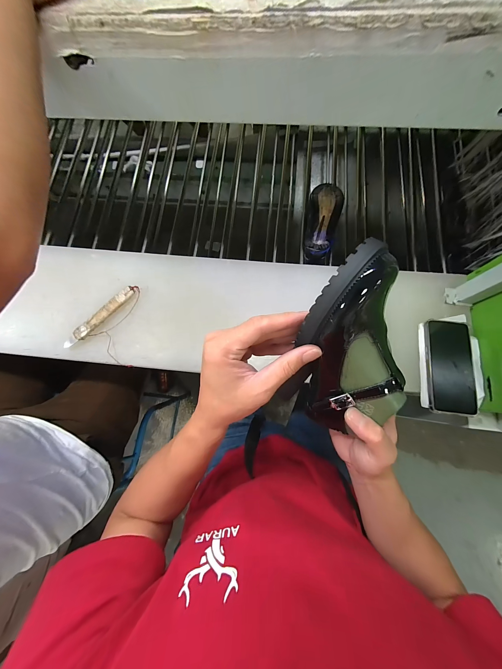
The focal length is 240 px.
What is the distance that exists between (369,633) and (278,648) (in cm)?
7.9

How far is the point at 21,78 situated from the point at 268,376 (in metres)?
0.323

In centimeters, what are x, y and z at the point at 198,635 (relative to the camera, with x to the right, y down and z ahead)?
(-3.9, 22.6, 18.1)

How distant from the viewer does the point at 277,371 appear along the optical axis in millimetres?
233

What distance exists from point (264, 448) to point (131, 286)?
1.408ft

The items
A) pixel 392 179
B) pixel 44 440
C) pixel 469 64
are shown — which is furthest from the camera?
pixel 392 179

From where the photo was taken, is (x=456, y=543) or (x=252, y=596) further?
(x=456, y=543)

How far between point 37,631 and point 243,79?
22.38 inches

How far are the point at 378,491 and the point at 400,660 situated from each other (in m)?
0.145

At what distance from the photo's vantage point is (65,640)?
189mm

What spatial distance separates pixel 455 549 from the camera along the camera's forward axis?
3.132 feet

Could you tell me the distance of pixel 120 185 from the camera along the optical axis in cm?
97.0

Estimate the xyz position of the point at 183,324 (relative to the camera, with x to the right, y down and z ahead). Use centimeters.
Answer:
(-13.6, -2.0, 48.7)

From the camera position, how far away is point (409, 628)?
0.681 feet

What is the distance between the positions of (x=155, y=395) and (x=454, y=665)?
1.179m

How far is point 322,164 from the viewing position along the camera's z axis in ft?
2.981

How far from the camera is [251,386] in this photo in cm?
23.2

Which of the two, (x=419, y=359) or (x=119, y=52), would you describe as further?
(x=419, y=359)

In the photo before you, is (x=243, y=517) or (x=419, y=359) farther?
(x=419, y=359)

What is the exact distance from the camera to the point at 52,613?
21.1cm

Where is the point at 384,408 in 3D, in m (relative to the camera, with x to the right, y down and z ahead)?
(0.143, 0.079, 0.257)

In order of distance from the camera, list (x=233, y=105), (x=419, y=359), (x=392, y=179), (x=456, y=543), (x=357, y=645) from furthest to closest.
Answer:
(x=456, y=543)
(x=392, y=179)
(x=419, y=359)
(x=233, y=105)
(x=357, y=645)

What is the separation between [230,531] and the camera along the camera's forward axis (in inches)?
10.27
